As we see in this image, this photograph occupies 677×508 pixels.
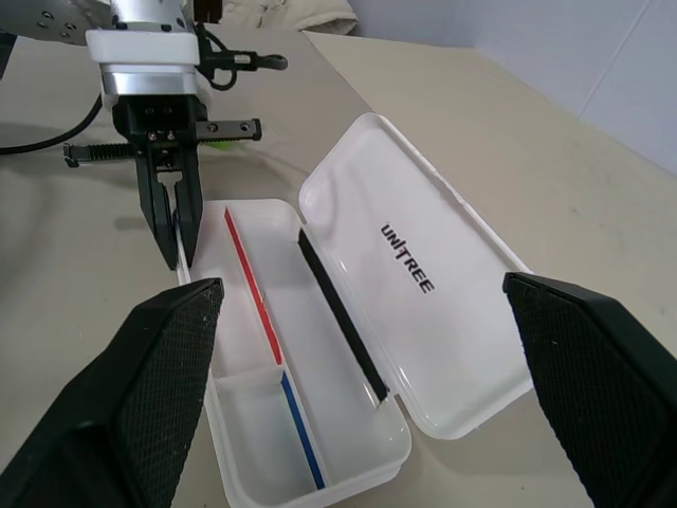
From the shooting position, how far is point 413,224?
239 millimetres

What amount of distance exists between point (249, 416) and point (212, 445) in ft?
0.071

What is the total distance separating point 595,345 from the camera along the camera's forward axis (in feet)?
0.226

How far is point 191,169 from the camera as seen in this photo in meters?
0.258

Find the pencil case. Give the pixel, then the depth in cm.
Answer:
(349, 319), 25.4 cm

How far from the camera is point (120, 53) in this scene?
20.6 centimetres

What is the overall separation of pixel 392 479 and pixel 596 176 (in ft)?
1.611

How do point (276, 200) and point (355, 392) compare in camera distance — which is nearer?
point (355, 392)

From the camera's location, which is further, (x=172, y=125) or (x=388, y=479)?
(x=172, y=125)

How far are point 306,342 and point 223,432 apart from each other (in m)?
0.070

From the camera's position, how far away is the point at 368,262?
0.851 feet

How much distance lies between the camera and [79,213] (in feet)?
0.956

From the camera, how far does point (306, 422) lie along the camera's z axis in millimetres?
208

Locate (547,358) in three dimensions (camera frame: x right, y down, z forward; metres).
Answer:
(0.043, 0.021, 0.083)

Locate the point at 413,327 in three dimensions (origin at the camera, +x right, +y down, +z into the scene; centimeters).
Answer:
(4.3, 4.0, 22.4)

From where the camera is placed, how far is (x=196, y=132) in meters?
0.251

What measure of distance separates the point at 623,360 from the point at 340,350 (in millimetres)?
195

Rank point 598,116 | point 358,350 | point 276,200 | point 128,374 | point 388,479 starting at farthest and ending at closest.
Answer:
point 598,116, point 276,200, point 358,350, point 388,479, point 128,374
